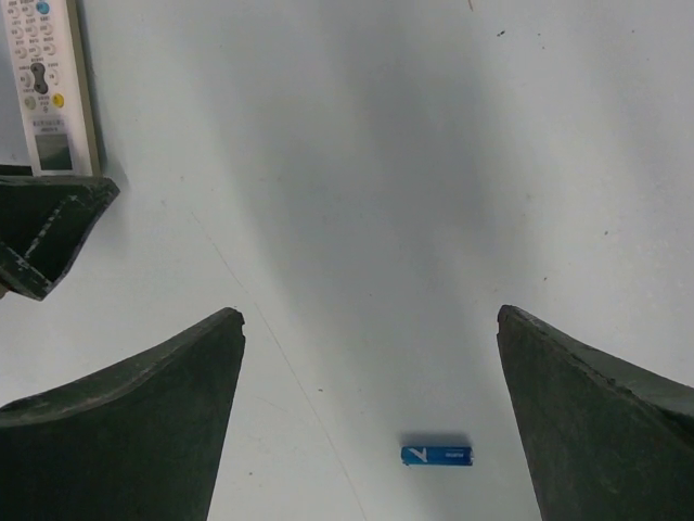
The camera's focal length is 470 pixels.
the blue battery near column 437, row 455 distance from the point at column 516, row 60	22.1 centimeters.
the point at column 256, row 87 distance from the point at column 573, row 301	21.0 centimeters.
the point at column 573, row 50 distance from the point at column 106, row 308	34.8 centimeters.
